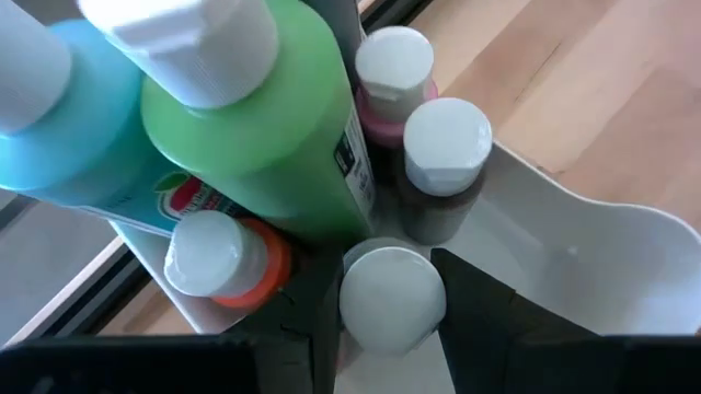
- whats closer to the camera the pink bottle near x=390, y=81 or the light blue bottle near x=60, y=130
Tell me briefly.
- Closer: the light blue bottle
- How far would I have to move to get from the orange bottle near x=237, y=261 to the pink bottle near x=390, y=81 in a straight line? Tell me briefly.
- About 74 millimetres apart.
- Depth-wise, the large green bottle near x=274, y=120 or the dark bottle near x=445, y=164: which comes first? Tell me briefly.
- Going with the large green bottle.
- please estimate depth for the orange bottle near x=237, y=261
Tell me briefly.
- 105 millimetres.
